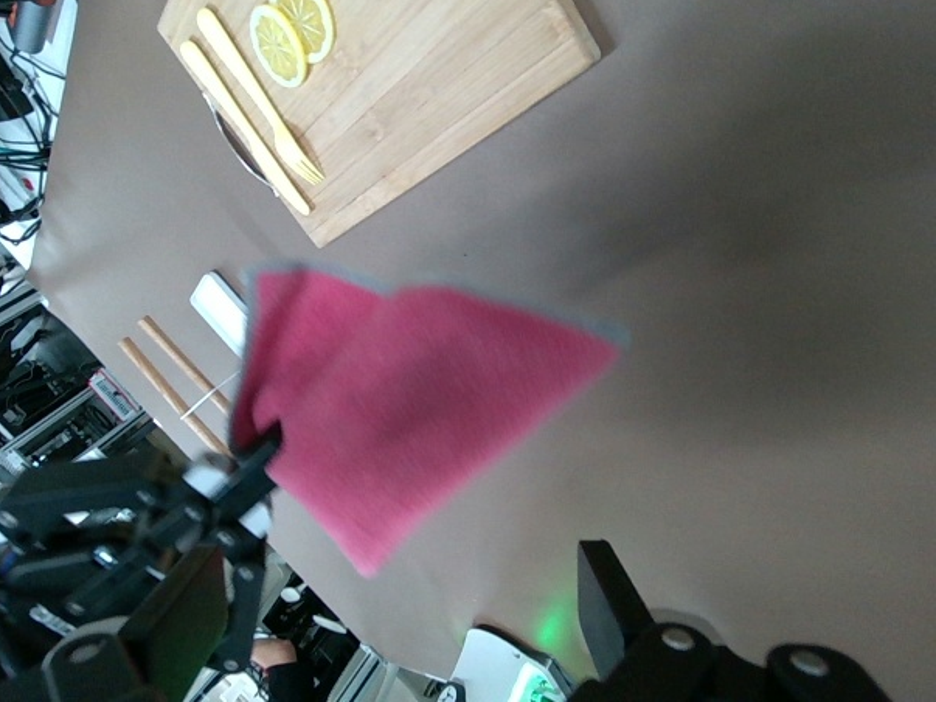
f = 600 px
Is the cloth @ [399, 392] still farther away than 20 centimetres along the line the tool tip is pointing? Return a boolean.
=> false
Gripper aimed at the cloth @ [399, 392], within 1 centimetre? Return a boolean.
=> false
